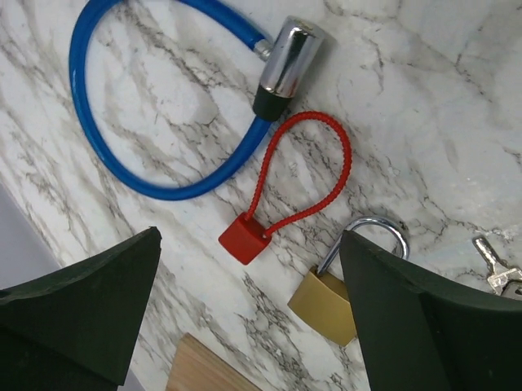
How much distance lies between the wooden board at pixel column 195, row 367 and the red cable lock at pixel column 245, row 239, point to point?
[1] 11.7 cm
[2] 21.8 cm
2
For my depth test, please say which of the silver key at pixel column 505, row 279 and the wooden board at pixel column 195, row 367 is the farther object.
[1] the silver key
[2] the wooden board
2
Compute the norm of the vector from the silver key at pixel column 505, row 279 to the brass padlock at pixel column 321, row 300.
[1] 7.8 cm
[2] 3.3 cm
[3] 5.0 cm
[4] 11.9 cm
4
